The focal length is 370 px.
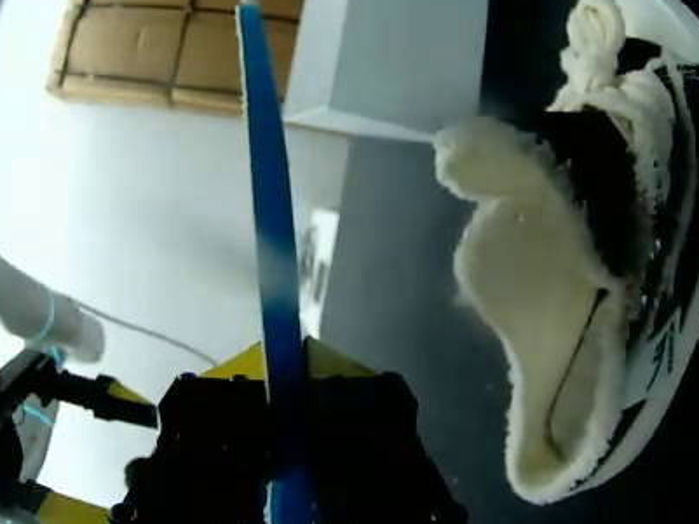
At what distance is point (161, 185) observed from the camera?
1349 mm

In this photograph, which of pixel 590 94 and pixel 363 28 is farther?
pixel 363 28

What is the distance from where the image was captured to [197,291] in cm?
148.7

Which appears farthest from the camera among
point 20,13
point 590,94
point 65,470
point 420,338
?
point 65,470

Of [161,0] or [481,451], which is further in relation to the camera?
[161,0]

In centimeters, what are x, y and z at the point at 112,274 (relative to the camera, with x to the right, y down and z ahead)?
(-101.3, 8.3, 136.5)

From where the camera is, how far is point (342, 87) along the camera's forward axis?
273 millimetres

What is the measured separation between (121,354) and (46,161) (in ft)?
3.158

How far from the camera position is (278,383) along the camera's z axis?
82mm

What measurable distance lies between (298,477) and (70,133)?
1.714 m

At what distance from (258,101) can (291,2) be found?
1.494 metres

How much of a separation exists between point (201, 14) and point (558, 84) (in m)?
1.440

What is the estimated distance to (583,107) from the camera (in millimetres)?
107

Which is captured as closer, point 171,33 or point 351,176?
point 351,176

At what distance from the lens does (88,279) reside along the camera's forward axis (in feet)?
4.381

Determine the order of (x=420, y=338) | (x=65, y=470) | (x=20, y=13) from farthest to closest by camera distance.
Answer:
1. (x=65, y=470)
2. (x=20, y=13)
3. (x=420, y=338)

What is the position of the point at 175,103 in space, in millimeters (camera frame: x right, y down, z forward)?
(-665, -606, 1216)

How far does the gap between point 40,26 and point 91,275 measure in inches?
49.51

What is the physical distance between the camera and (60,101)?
1.133 meters

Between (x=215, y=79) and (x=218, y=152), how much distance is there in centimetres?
30.6

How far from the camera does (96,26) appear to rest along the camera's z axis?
3.343ft

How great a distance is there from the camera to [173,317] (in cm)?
148.1

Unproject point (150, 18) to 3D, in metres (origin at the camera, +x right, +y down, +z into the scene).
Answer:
(-0.772, -0.966, 1.078)
